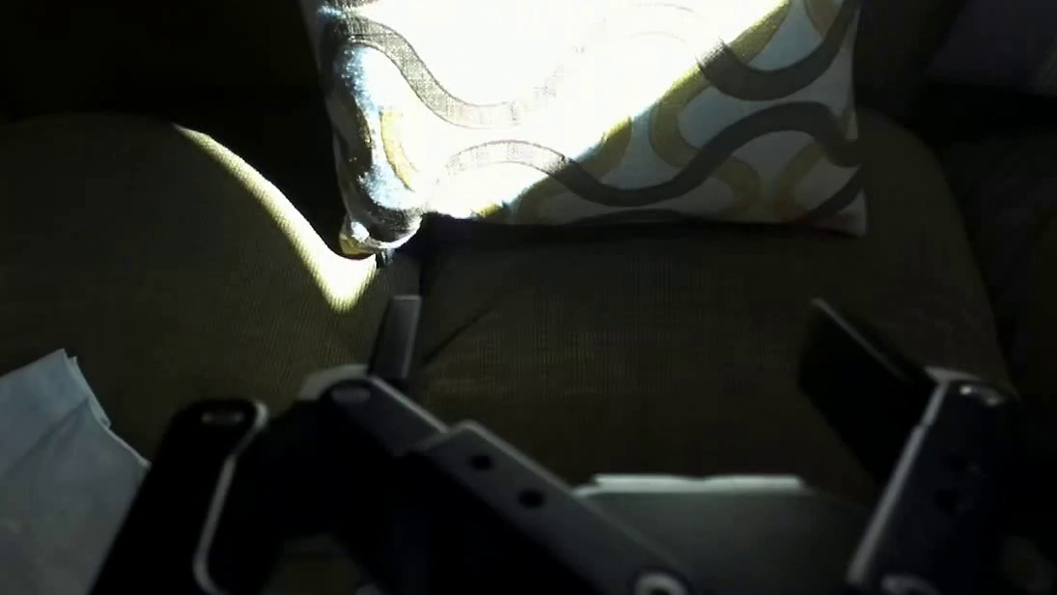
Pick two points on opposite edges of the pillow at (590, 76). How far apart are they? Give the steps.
Physical size ≈ 39.4 cm
Edge pixels: (322, 76), (850, 76)
Apparent size = 850 - 322 = 528 px
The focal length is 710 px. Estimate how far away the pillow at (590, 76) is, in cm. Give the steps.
Depth = focal length * physical size / apparent size = 710 * 39.4 / 528 = 53.0 cm
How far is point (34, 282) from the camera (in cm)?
64.1
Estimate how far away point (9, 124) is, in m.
0.836
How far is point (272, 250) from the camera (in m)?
0.646
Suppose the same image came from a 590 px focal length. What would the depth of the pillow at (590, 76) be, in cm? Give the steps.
Depth = focal length * physical size / apparent size = 590 * 39.4 / 528 = 44.0 cm
